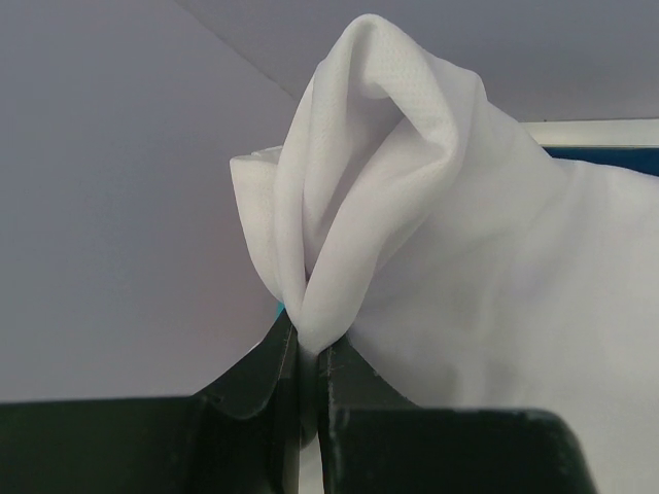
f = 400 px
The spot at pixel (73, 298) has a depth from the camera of 0.274 meters.
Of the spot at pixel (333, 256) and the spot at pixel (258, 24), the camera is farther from the spot at pixel (258, 24).
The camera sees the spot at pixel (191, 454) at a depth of 0.047 meters.
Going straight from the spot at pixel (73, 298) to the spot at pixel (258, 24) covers 0.239 meters.
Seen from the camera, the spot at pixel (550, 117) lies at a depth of 0.315 meters.
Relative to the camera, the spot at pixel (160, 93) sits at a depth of 0.300 meters.
